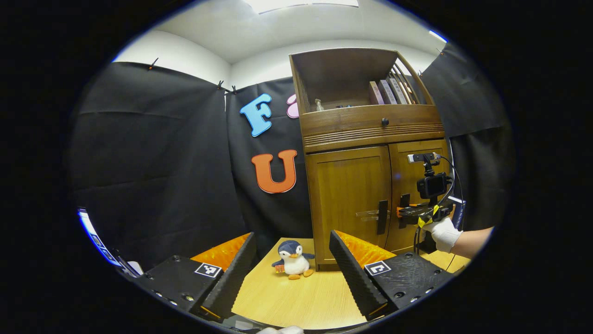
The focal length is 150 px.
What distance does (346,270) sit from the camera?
0.088 meters

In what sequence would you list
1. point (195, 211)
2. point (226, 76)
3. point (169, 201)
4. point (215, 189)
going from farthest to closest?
point (226, 76)
point (215, 189)
point (195, 211)
point (169, 201)

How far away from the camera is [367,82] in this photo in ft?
2.150

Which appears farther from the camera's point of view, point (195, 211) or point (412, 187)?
point (195, 211)

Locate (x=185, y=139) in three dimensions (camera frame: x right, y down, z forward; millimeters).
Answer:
(-591, -183, 627)

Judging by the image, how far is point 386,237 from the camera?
15.74 inches

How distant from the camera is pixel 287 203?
0.929 meters

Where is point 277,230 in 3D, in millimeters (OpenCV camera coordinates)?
(-119, 489, 962)

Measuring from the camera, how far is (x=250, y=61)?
1236 millimetres

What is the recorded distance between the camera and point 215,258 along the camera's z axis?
0.267ft

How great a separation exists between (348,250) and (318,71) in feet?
2.695

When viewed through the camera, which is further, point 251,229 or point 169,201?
point 251,229

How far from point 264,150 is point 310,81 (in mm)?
564

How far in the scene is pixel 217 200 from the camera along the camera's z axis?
30.65 inches

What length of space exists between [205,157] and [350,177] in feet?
2.509

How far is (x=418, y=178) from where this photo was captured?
0.362 m

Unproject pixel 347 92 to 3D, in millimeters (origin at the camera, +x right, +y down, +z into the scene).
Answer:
(317, -521, 732)

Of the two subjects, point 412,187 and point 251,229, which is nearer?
point 412,187

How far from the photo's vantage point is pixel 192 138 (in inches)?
26.54

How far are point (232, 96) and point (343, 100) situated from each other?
808mm

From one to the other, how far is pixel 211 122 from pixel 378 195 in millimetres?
982

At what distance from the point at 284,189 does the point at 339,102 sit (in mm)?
690

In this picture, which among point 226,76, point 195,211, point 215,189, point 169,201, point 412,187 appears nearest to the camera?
point 412,187
